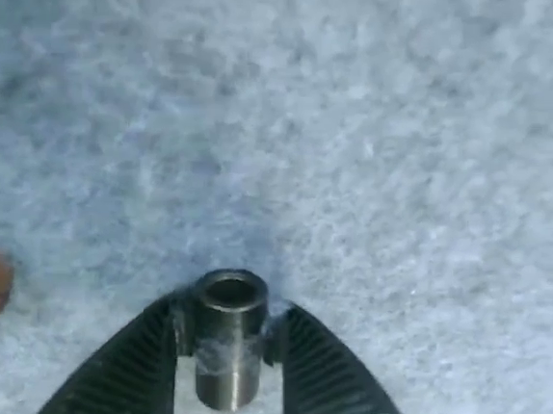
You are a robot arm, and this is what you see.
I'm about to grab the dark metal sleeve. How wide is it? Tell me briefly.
Roughly 1.7 centimeters.

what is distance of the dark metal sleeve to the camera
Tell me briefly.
About 10.9 centimeters.

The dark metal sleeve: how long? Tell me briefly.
Roughly 3.7 centimeters at its longest.

